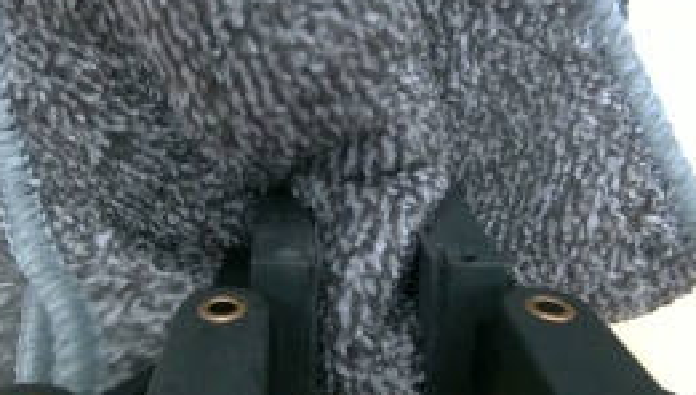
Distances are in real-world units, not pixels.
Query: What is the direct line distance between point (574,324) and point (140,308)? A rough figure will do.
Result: about 6 cm
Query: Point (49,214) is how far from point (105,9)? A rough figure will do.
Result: about 3 cm
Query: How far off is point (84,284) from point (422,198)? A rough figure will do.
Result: about 6 cm
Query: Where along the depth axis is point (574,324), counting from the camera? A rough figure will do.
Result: about 7 cm
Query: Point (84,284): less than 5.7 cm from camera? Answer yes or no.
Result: no
